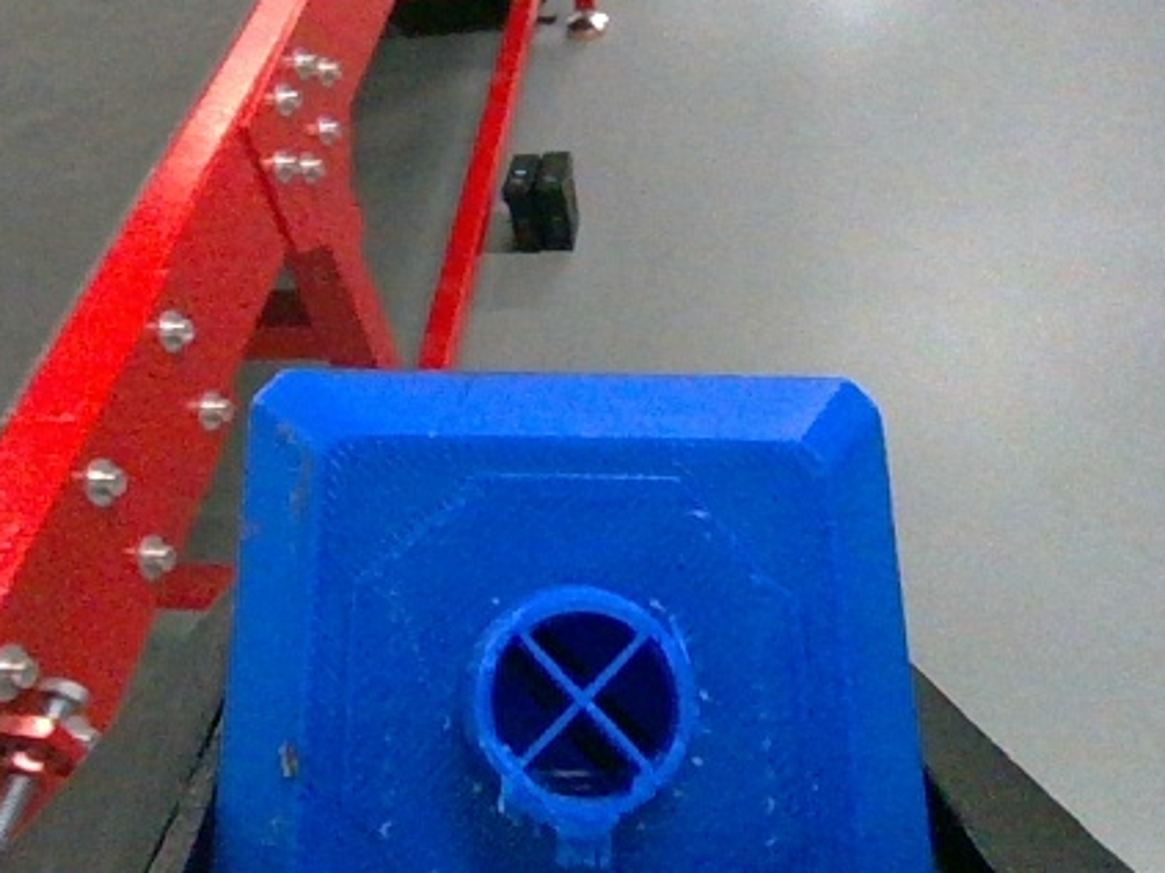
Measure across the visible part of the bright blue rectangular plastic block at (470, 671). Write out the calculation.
Actual span ≈ 4.2 cm
Endpoints: (232, 671), (907, 671)
Span in pixels = 907 − 232 = 675 px
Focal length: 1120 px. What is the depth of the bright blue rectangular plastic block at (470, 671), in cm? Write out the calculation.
Depth = focal length × actual span ÷ span in pixels = 1120 × 4.2 ÷ 675 = 7.0 cm
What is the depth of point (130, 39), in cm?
72.3
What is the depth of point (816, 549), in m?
0.07
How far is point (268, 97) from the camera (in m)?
0.65
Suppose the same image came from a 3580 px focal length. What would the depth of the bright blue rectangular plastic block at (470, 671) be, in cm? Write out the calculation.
Depth = focal length × actual span ÷ span in pixels = 3580 × 4.2 ÷ 675 = 22.3 cm
